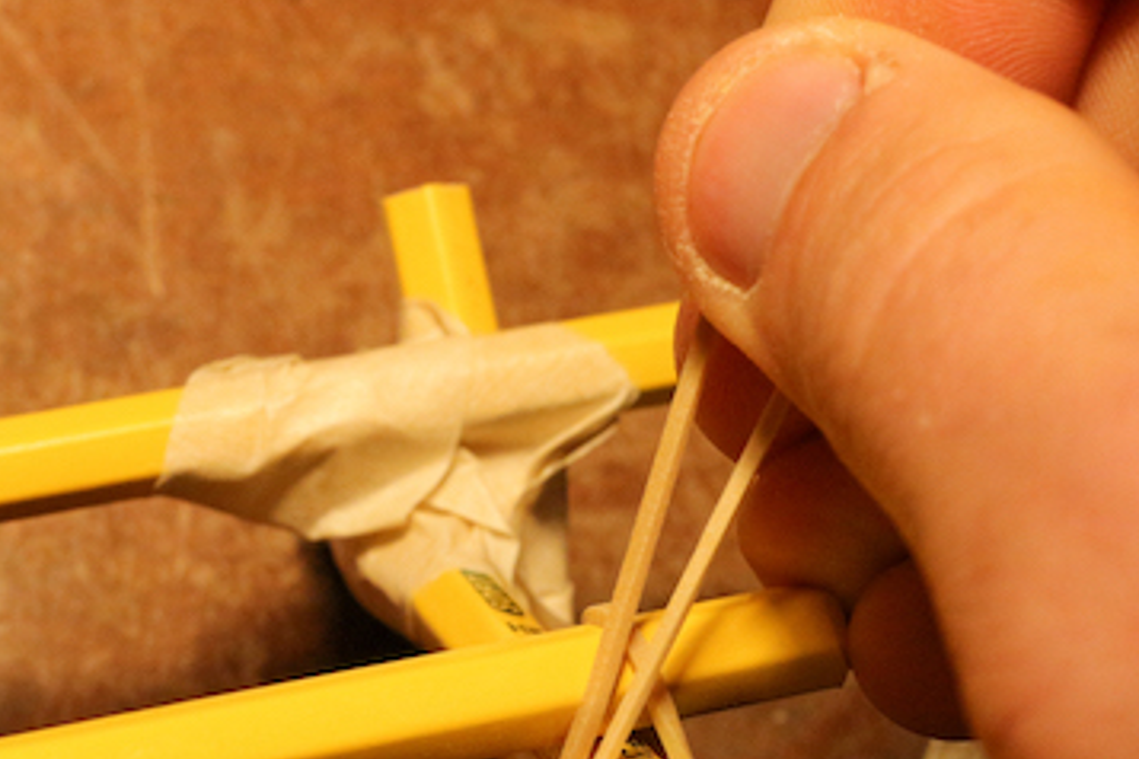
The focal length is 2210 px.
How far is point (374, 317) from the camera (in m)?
0.223
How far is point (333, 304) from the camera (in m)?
0.222
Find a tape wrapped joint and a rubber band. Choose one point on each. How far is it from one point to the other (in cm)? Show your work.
Tape wrapped joint: pixel (409, 451), depth ≈ 17.9 cm
Rubber band: pixel (658, 642), depth ≈ 14.7 cm
Gap in the image plane ≈ 2.5 cm
Depth gap = 17.9 − 14.7 = 3.2 cm
Straight-line distance = √(gap in the image plane² + depth gap²) = √(2.5² + 3.2²) = 4.1 cm
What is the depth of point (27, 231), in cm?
21.7
